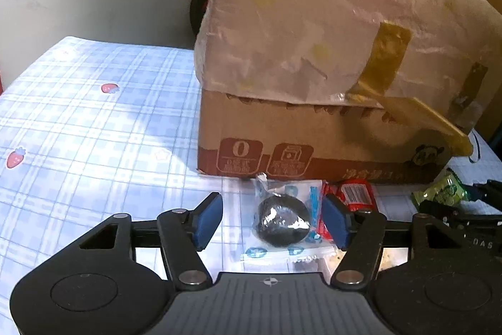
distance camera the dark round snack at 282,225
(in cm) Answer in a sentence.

The estimated depth of the dark round snack at 282,225 from the camera is 20.5cm.

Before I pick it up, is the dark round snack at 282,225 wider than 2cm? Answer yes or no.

Yes

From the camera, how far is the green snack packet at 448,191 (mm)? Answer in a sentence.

Relative to the camera, the green snack packet at 448,191 sits at a depth of 268mm.

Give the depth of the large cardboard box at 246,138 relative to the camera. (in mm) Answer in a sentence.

Along the camera's viewing axis, the large cardboard box at 246,138 is 214mm out.

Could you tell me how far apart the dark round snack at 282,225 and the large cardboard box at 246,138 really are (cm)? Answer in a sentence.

The actual distance between the dark round snack at 282,225 and the large cardboard box at 246,138 is close to 7.5cm.

